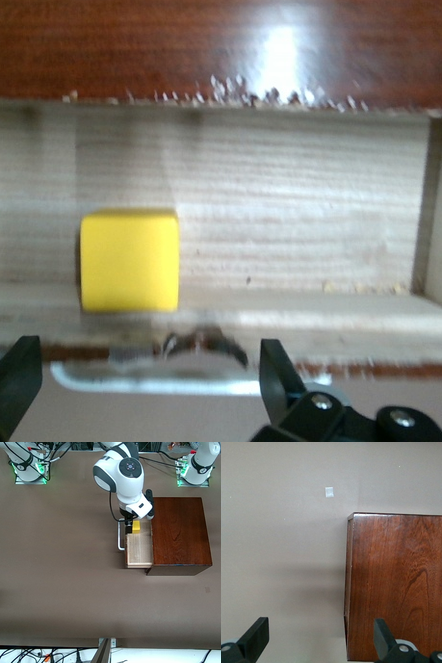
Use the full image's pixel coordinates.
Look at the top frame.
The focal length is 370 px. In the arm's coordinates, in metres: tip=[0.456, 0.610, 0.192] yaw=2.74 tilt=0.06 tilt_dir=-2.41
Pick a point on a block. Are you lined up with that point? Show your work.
Block: pixel (129, 261)
Spot straight below the gripper: (155, 328)
Offset right in the picture: about -0.013 m
Offset up in the picture: about 0.034 m
Picture right, in the arm's axes = (cos(yaw), sin(yaw)) = (cos(2.74), sin(2.74)) = (-0.920, 0.391)
Picture up, in the arm's axes = (-sin(yaw), cos(yaw)) = (-0.391, -0.920)
Move = offset right * picture right + offset up * picture up = -0.013 * (-0.920, 0.391) + 0.034 * (-0.391, -0.920) = (-0.001, -0.036) m
Goal = tip + move = (0.456, 0.610) + (-0.001, -0.036) = (0.455, 0.574) m
Length of the move = sqrt((-0.001)^2 + (-0.036)^2) = 0.036 m
Lined up (within 0.02 m)? 0.036 >= 0.02, so no
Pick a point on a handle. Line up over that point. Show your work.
Handle: pixel (187, 377)
Spot straight below the gripper: (155, 328)
Offset right in the picture: about 0.016 m
Offset up in the picture: about -0.041 m
Picture right, in the arm's axes = (cos(yaw), sin(yaw)) = (cos(2.74), sin(2.74)) = (-0.920, 0.391)
Picture up, in the arm's axes = (-sin(yaw), cos(yaw)) = (-0.391, -0.920)
Move = offset right * picture right + offset up * picture up = 0.016 * (-0.920, 0.391) + (-0.041) * (-0.391, -0.920) = (0.001, 0.044) m
Goal = tip + move = (0.456, 0.610) + (0.001, 0.044) = (0.457, 0.654) m
Length of the move = sqrt(0.001^2 + 0.044^2) = 0.044 m
Lined up already (within 0.02 m)? 0.044 >= 0.02, so no
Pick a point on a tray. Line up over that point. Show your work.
Tray: pixel (272, 191)
Spot straight below the gripper: (155, 328)
Offset right in the picture: about 0.073 m
Offset up in the picture: about 0.067 m
Picture right, in the arm's axes = (cos(yaw), sin(yaw)) = (cos(2.74), sin(2.74)) = (-0.920, 0.391)
Picture up, in the arm's axes = (-sin(yaw), cos(yaw)) = (-0.391, -0.920)
Move = offset right * picture right + offset up * picture up = 0.073 * (-0.920, 0.391) + 0.067 * (-0.391, -0.920) = (-0.093, -0.033) m
Goal = tip + move = (0.456, 0.610) + (-0.093, -0.033) = (0.363, 0.577) m
Length of the move = sqrt((-0.093)^2 + (-0.033)^2) = 0.099 m
Lined up already (within 0.02 m)? 0.099 >= 0.02, so no
